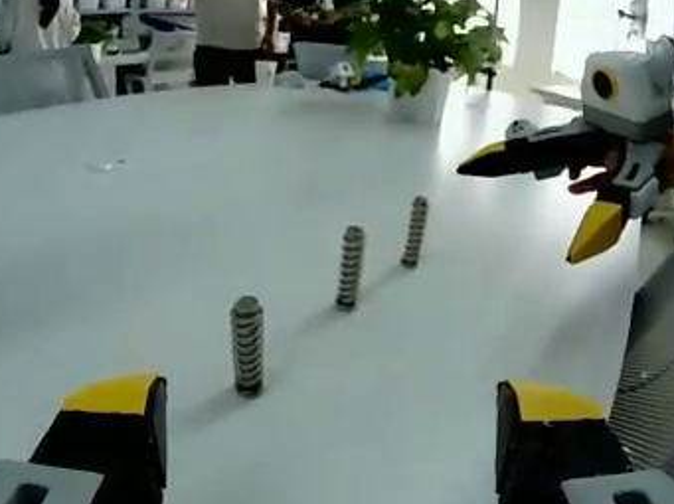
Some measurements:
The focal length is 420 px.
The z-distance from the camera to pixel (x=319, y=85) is 1365mm.
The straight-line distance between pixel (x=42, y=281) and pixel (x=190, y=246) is 132mm.
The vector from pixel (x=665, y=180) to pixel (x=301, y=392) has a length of 311mm.
